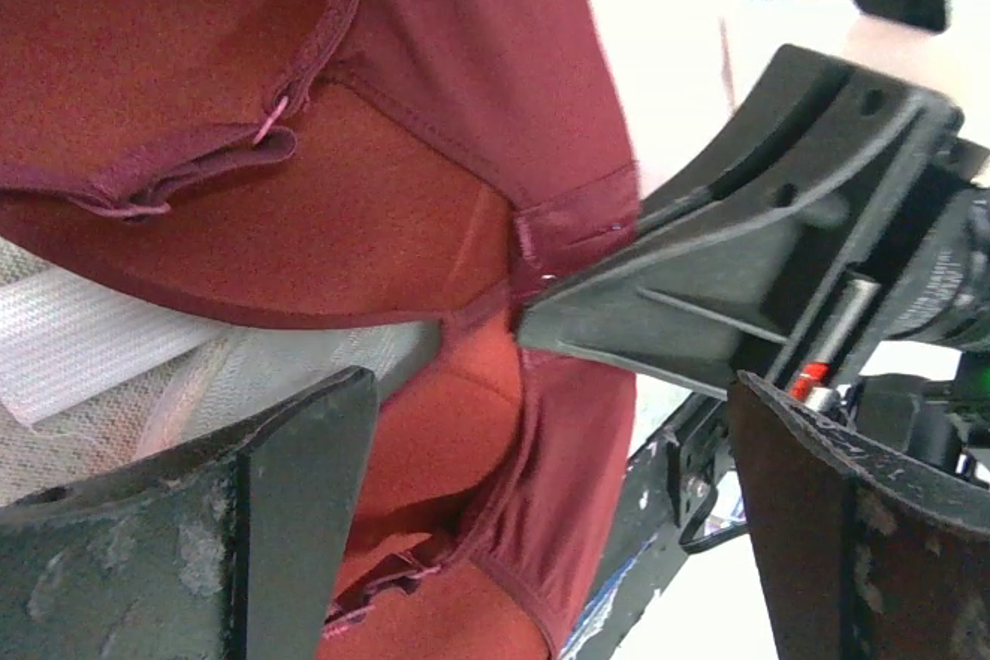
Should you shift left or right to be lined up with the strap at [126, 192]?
left
